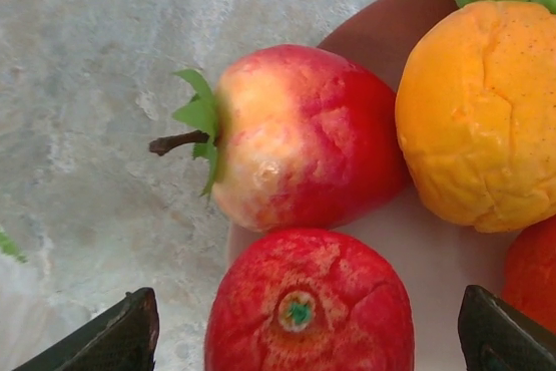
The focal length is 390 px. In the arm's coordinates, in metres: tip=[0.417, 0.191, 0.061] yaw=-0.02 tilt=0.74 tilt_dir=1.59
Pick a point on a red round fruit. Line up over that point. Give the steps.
Red round fruit: at (308, 326)
Spot straight below the gripper: (309, 308)
Error right in the picture ≈ 0.000 m
Error up in the picture ≈ -0.002 m
Picture right, in the arm's axes = (cos(yaw), sin(yaw)) = (cos(-0.02), sin(-0.02)) = (1.000, -0.020)
Picture up, in the arm's axes = (-sin(yaw), cos(yaw)) = (0.020, 1.000)
Move = error right * picture right + error up * picture up = 0.000 * (1.000, -0.020) + (-0.002) * (0.020, 1.000) = (0.000, -0.002) m
New position = tip + move = (0.417, 0.191) + (0.000, -0.002) = (0.417, 0.189) m
Distance to move = sqrt(0.000^2 + (-0.002)^2) = 0.002 m
Lined up already (within 0.02 m)? 0.002 < 0.02, so yes
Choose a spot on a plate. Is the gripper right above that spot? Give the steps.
Plate: at (378, 24)
Spot straight below the gripper: (309, 308)
Error right in the picture ≈ 0.029 m
Error up in the picture ≈ 0.110 m
Picture right, in the arm's axes = (cos(yaw), sin(yaw)) = (cos(-0.02), sin(-0.02)) = (1.000, -0.020)
Picture up, in the arm's axes = (-sin(yaw), cos(yaw)) = (0.020, 1.000)
Move = error right * picture right + error up * picture up = 0.029 * (1.000, -0.020) + 0.110 * (0.020, 1.000) = (0.031, 0.109) m
New position = tip + move = (0.417, 0.191) + (0.031, 0.109) = (0.448, 0.300) m
Distance to move = sqrt(0.031^2 + 0.109^2) = 0.113 m
Lined up (within 0.02 m)? 0.113 >= 0.02, so no
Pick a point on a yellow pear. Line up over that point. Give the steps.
Yellow pear: at (498, 115)
Spot straight below the gripper: (309, 308)
Error right in the picture ≈ 0.046 m
Error up in the picture ≈ 0.044 m
Picture right, in the arm's axes = (cos(yaw), sin(yaw)) = (cos(-0.02), sin(-0.02)) = (1.000, -0.020)
Picture up, in the arm's axes = (-sin(yaw), cos(yaw)) = (0.020, 1.000)
Move = error right * picture right + error up * picture up = 0.046 * (1.000, -0.020) + 0.044 * (0.020, 1.000) = (0.047, 0.043) m
New position = tip + move = (0.417, 0.191) + (0.047, 0.043) = (0.464, 0.234) m
Distance to move = sqrt(0.047^2 + 0.043^2) = 0.064 m
Lined up already (within 0.02 m)? 0.064 >= 0.02, so no
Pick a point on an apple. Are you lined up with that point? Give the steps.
Apple: at (298, 134)
Spot straight below the gripper: (309, 308)
Error right in the picture ≈ -0.002 m
Error up in the picture ≈ 0.044 m
Picture right, in the arm's axes = (cos(yaw), sin(yaw)) = (cos(-0.02), sin(-0.02)) = (1.000, -0.020)
Picture up, in the arm's axes = (-sin(yaw), cos(yaw)) = (0.020, 1.000)
Move = error right * picture right + error up * picture up = -0.002 * (1.000, -0.020) + 0.044 * (0.020, 1.000) = (-0.001, 0.044) m
New position = tip + move = (0.417, 0.191) + (-0.001, 0.044) = (0.416, 0.235) m
Distance to move = sqrt((-0.001)^2 + 0.044^2) = 0.044 m
Lined up (within 0.02 m)? 0.044 >= 0.02, so no
